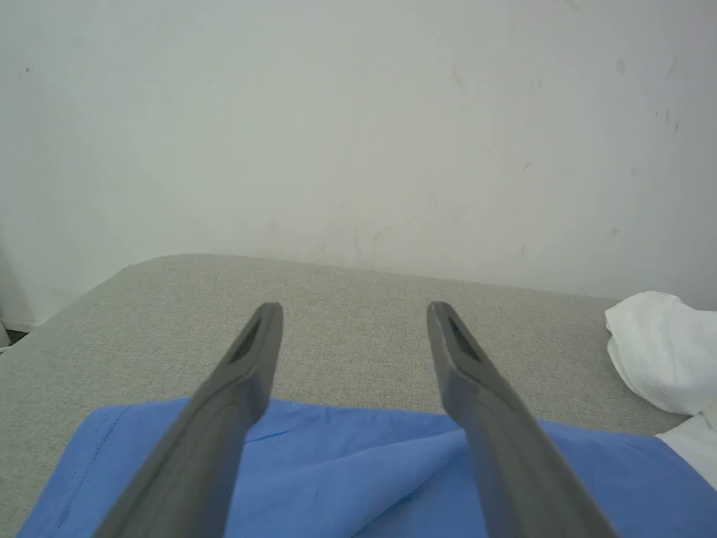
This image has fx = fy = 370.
If you measured straight from the point at (x=554, y=28) to the point at (x=352, y=73) with a ruler, what would you get in cm? Reply in plain English.
About 26.0cm.
what's the real distance the point at (x=547, y=99) to the point at (x=346, y=327)
Report lengths in cm. Reply in plain English.
About 40.5cm.
How far does the point at (x=346, y=327) lie from the point of view of this shot in cm? Reply in plain English.
Roughly 34.1cm from the viewpoint.
which of the point at (x=336, y=313) and the point at (x=547, y=99) does the camera see from farther away
Reply in plain English.
The point at (x=547, y=99) is deeper.
